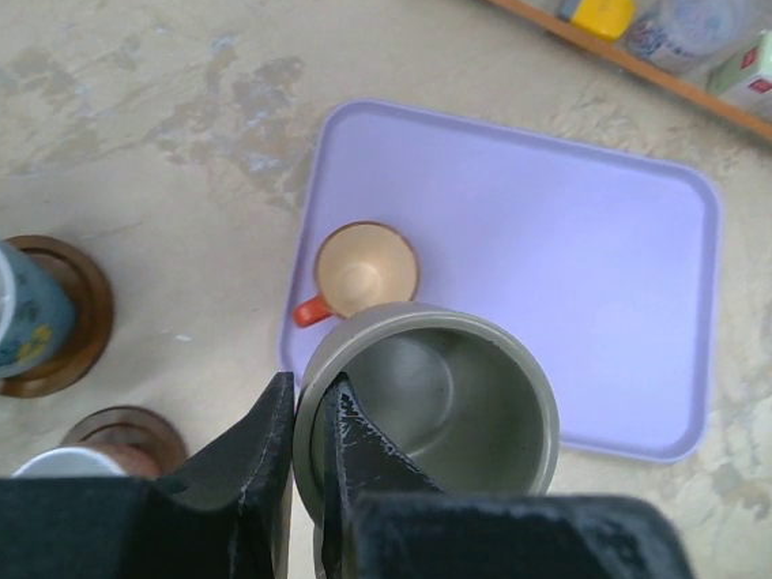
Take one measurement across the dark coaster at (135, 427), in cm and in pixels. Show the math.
True span ≈ 7.1 cm
Edges: (82, 420), (185, 450)
Span in the image = √((185 − 82)² + (450 − 420)²) = 107 px
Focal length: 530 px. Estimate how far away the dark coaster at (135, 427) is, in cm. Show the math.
Distance = focal length × true span / span in the image = 530 × 7.1 / 107 = 35.2 cm
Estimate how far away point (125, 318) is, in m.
0.366
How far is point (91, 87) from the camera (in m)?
0.391
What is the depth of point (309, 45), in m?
0.408
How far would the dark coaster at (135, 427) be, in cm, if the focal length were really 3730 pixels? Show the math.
Distance = focal length × true span / span in the image = 3730 × 7.1 / 107 = 247.5 cm
